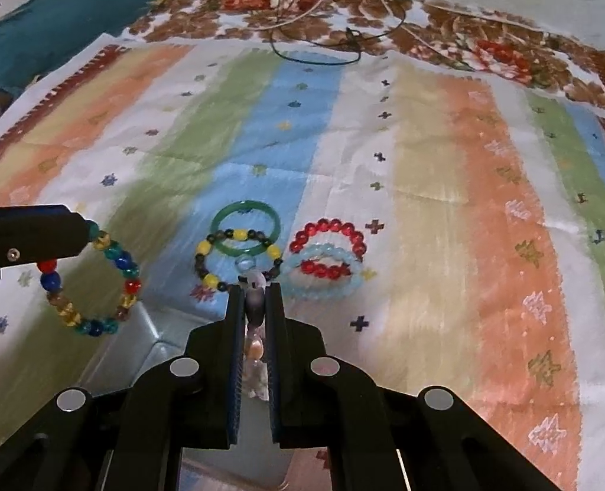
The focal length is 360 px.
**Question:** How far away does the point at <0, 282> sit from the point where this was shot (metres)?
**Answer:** Around 0.293 metres.

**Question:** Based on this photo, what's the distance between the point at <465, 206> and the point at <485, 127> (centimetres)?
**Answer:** About 21.6 centimetres, straight-line.

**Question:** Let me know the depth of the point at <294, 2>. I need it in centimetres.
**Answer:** It's about 81.4 centimetres away.

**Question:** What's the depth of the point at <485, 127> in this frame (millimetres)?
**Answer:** The depth is 518 millimetres.

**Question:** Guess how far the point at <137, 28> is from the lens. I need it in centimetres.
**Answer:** Looks like 77.7 centimetres.

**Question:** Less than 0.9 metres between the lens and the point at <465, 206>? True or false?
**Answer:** true

